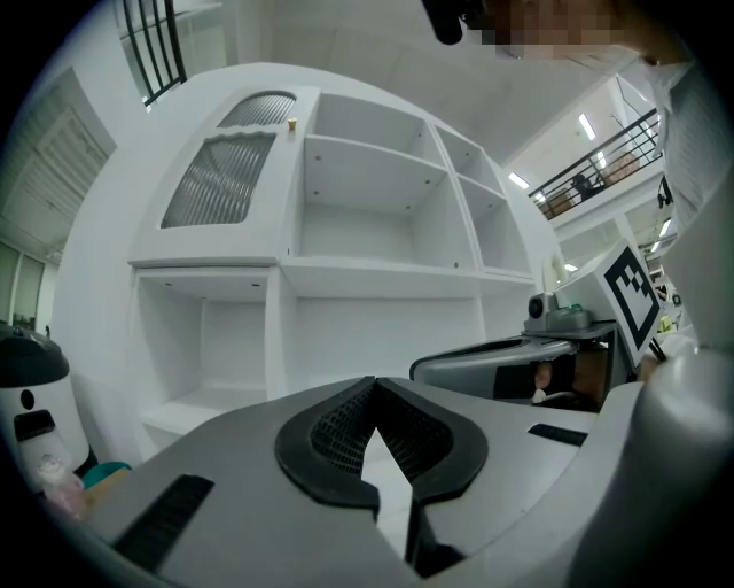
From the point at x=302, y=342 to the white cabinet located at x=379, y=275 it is 11.2 in.
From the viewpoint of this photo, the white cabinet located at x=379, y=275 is 11.9 in away.
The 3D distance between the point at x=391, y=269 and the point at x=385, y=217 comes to 15.4 in.
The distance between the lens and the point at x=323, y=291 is 15.8 in.
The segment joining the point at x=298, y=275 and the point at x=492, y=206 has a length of 27.2 in.
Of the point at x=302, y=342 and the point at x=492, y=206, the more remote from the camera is the point at x=492, y=206.
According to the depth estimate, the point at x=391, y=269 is 11.2 in from the camera.
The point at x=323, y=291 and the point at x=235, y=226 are 9.1 in apart.
